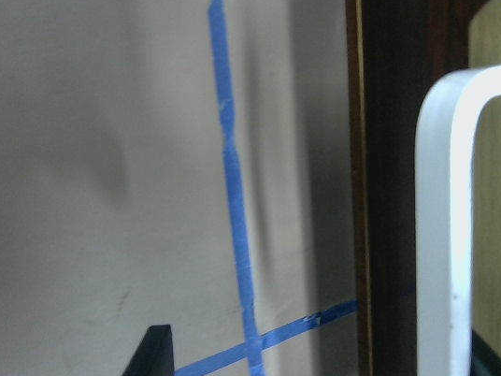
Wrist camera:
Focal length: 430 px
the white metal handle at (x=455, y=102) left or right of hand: Right.
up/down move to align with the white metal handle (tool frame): Up 83 mm.
